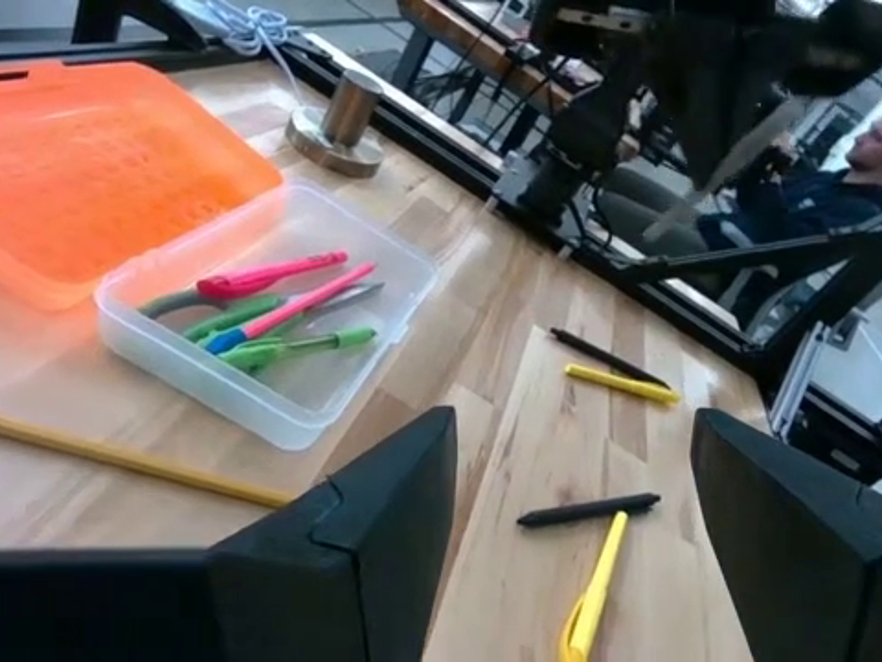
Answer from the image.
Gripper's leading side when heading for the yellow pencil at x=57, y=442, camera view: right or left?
left

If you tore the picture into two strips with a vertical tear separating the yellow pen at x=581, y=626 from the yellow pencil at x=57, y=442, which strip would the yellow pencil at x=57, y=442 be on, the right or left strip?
left

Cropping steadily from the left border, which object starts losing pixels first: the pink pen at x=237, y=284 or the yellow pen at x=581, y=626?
the pink pen

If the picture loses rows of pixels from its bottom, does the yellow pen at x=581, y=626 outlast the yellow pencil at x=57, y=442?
no

